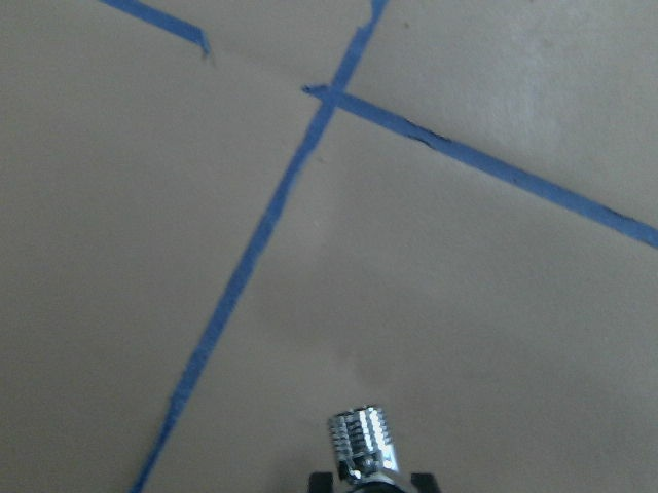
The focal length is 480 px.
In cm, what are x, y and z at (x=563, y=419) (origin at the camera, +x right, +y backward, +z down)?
(12.2, -24.8, 9.1)

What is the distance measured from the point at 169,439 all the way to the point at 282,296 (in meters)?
0.099

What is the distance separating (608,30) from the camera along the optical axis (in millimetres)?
274

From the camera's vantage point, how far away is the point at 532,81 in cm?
27.2

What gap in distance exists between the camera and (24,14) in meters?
0.300

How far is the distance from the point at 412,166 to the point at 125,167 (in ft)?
0.552

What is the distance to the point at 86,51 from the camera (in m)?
0.293

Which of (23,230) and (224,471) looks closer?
(224,471)

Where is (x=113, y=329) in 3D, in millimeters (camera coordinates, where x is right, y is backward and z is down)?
(-122, -269, 48)

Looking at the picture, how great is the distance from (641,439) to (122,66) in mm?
359

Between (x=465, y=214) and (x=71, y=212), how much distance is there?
0.228 meters

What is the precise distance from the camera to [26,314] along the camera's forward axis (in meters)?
0.273

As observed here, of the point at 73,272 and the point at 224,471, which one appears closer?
the point at 224,471

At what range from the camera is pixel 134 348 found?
26.6cm

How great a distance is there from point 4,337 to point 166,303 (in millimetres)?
97

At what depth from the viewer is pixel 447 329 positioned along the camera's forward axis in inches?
10.14

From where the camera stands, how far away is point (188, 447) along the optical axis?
0.845 ft

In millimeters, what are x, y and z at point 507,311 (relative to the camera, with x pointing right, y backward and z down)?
(96, -257, 36)

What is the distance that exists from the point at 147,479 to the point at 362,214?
186mm

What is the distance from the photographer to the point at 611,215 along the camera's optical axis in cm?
25.9
